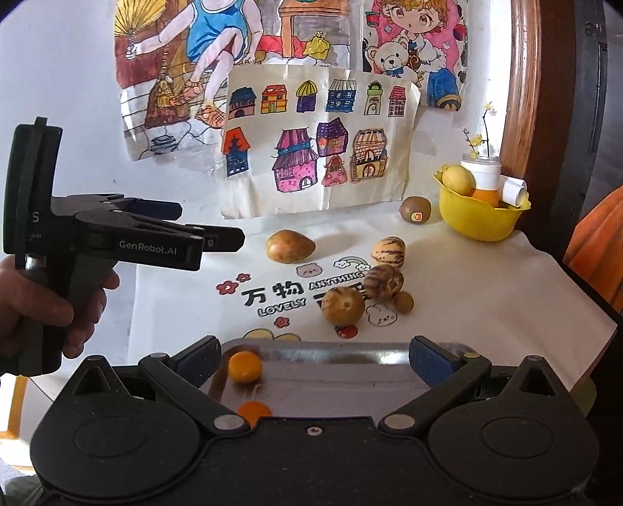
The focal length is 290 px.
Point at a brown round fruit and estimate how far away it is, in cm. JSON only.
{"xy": [342, 306], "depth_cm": 33.4}
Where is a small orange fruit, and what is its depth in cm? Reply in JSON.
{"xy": [245, 364], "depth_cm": 27.4}
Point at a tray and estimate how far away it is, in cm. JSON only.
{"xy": [319, 380], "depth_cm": 29.2}
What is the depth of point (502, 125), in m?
0.492
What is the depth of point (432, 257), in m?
0.473
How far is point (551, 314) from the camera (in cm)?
34.8
